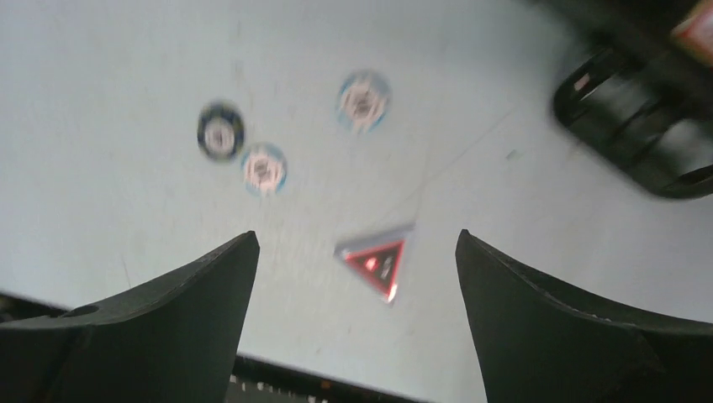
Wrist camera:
what is distance of the blue disc at x=365, y=92 to the camera
Tell me briefly. Answer: The z-distance from the camera to the blue disc at x=365, y=92 is 29 cm.
How wide is the blue disc at x=365, y=92 where the fingers would close on it? Tell me briefly. Answer: A grasp on the blue disc at x=365, y=92 requires a jaw opening of about 4 cm.
